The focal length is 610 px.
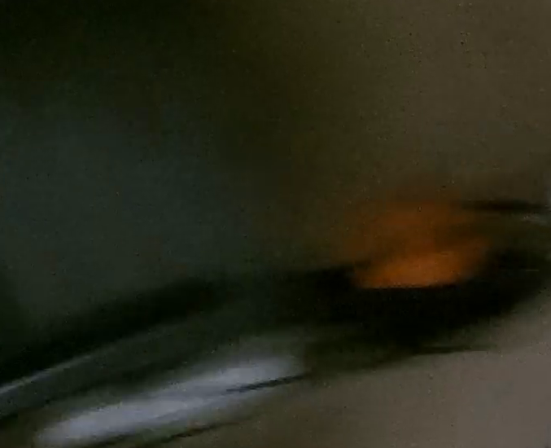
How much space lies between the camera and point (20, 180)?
0.281m

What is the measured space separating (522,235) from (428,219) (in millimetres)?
60

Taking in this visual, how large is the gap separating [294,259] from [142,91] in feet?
0.465

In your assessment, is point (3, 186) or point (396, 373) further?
point (396, 373)

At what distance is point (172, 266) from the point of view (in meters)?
0.298

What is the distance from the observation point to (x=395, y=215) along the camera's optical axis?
34.8 centimetres

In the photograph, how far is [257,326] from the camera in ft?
1.249

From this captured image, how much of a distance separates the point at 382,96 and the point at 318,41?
4.9 centimetres

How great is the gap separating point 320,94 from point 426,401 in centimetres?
18.4

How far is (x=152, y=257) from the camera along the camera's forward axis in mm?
296

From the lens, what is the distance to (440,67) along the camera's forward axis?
1.111 ft

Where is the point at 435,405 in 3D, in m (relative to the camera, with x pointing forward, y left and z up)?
(0.296, -0.082, -0.092)

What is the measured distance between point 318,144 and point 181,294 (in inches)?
5.07

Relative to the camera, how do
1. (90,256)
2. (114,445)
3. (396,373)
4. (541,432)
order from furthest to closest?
1. (114,445)
2. (396,373)
3. (90,256)
4. (541,432)

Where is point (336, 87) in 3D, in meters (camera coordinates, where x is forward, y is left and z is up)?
(0.352, -0.034, 0.081)

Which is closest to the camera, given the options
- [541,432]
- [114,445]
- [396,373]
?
[541,432]

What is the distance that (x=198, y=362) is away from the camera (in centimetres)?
37.6

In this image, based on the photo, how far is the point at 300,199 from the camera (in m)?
0.376

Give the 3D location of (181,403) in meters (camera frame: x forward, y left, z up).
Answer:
(0.365, 0.060, -0.109)

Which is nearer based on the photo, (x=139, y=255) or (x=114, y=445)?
(x=139, y=255)

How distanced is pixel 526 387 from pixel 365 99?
185 mm

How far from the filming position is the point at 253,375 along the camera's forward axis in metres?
0.359

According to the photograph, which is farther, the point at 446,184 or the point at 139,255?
the point at 446,184
